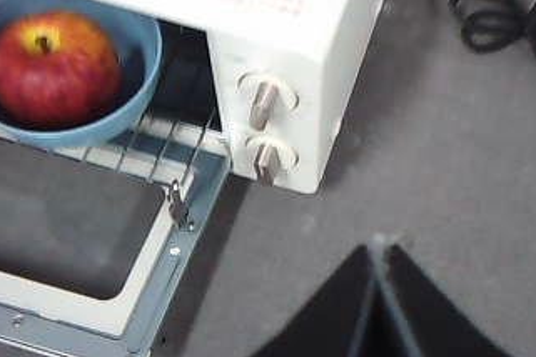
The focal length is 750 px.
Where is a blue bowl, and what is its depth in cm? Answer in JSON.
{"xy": [136, 32], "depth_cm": 47.9}
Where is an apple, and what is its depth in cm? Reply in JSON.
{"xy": [54, 70], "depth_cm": 45.2}
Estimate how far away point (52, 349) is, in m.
0.487
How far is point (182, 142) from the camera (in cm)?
55.2
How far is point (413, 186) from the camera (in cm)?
60.1
